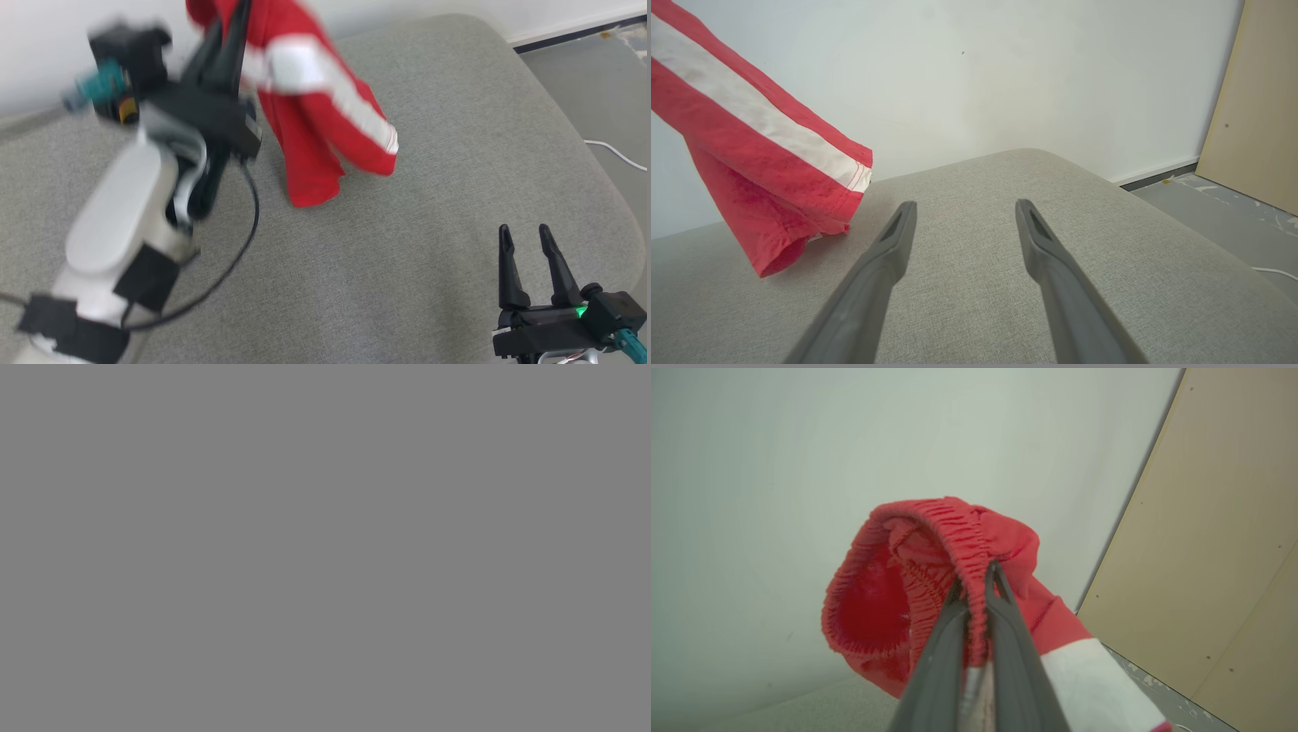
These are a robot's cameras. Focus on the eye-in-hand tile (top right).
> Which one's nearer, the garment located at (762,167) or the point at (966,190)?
the garment located at (762,167)
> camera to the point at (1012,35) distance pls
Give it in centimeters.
57.6 centimeters
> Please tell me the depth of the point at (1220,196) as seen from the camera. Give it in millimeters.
817 millimeters
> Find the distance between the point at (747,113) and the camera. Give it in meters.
0.184 meters
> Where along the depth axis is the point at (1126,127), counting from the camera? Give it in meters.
0.774 meters
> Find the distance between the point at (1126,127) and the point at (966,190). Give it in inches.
26.1 inches
